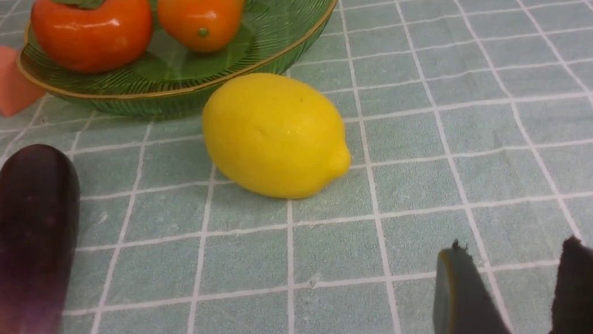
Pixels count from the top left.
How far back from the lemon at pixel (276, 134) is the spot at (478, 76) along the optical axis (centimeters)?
9.7 centimetres

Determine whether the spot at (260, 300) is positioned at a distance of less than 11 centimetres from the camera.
no

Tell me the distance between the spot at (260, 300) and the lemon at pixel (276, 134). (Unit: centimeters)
8.3 centimetres

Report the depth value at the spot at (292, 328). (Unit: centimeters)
24.6 centimetres

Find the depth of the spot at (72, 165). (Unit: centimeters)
32.2 centimetres

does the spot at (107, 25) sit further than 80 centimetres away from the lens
no

